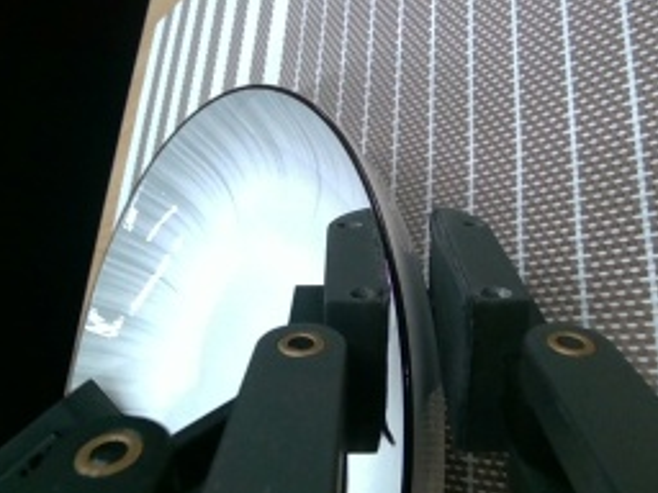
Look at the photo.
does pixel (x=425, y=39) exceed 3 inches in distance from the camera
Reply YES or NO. YES
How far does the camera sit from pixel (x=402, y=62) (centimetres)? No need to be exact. 16 centimetres
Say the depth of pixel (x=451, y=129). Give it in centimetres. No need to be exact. 14 centimetres
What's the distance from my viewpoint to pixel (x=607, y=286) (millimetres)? 100 millimetres
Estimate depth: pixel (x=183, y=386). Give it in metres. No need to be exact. 0.21 metres
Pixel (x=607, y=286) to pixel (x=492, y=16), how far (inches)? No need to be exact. 3 inches
